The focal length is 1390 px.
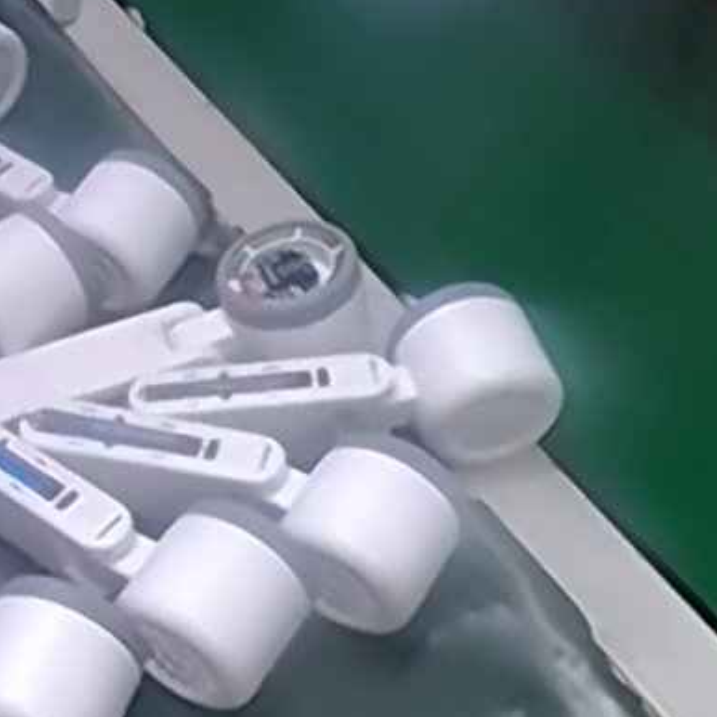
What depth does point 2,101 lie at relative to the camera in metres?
0.69

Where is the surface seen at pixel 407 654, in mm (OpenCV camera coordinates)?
(17, 108, 511)

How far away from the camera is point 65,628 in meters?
0.45

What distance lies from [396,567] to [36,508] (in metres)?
0.13

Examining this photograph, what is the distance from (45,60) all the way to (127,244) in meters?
0.17

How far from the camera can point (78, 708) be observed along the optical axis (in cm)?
45.2

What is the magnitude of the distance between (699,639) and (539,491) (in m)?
0.08

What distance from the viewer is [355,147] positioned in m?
1.10

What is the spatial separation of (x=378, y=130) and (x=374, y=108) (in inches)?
0.69

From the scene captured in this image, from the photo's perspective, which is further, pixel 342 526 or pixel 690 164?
pixel 690 164

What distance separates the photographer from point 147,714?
48.7cm

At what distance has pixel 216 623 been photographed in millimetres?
480

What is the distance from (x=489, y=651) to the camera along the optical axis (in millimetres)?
512

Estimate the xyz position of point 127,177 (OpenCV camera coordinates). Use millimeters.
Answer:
(-100, -79, 595)

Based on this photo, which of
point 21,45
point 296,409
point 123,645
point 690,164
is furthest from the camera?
point 690,164

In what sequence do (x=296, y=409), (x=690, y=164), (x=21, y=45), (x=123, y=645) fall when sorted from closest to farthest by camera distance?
(x=123, y=645), (x=296, y=409), (x=21, y=45), (x=690, y=164)

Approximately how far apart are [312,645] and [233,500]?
6.0cm

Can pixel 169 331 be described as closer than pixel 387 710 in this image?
No

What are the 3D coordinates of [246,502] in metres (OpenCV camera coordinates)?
(-0.041, 0.053, 0.509)

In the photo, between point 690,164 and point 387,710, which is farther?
point 690,164

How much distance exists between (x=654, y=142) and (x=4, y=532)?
877 mm

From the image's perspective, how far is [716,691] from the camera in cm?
51.6

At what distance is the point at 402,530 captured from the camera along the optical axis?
0.51m
